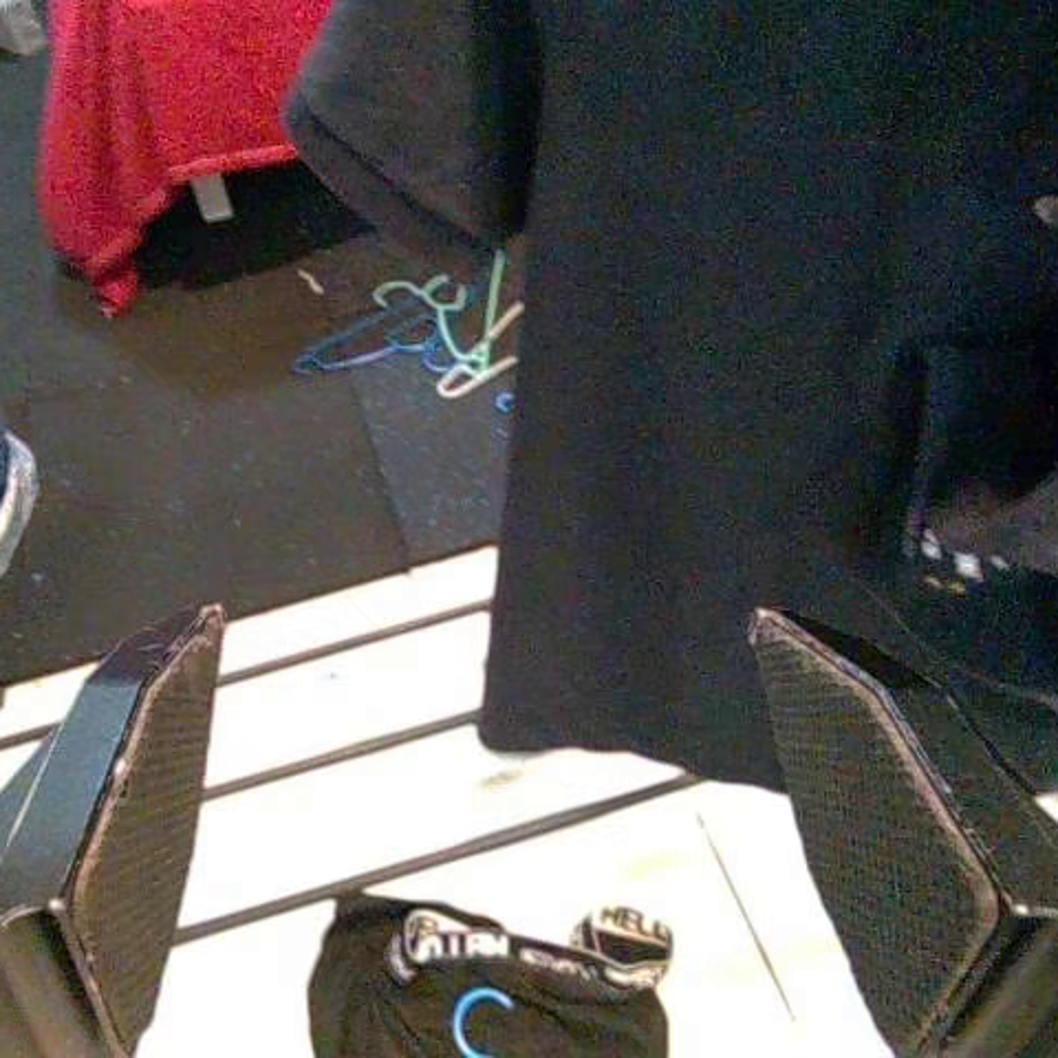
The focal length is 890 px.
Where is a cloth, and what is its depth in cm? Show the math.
Pixel: (415, 979)
Endpoints: (314, 976), (622, 976)
Apparent size = 622 − 314 = 308 px
True size ≈ 26.0 cm
Distance = focal length × true size / apparent size = 890 × 26.0 / 308 = 75.1 cm
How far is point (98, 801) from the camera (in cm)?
7.4
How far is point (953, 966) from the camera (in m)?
0.071
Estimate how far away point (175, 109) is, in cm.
113.3
